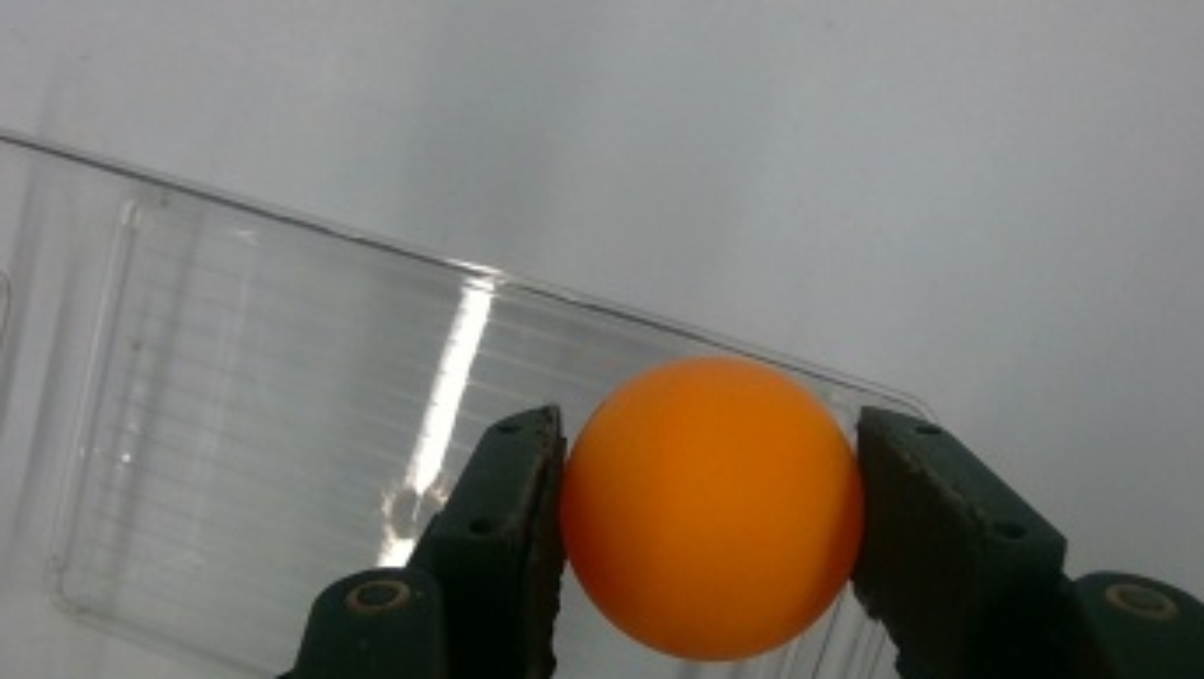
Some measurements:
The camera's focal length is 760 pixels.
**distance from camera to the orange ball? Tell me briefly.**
I'd estimate 78 millimetres.

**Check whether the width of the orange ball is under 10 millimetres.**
no

